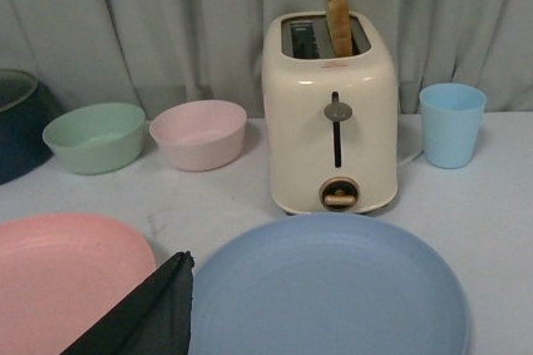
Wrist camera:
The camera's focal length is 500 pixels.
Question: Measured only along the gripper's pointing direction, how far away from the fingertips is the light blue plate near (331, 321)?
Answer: Roughly 8in.

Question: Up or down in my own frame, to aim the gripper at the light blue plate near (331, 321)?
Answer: Down.

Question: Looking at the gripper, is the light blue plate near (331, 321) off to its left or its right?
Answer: Left.

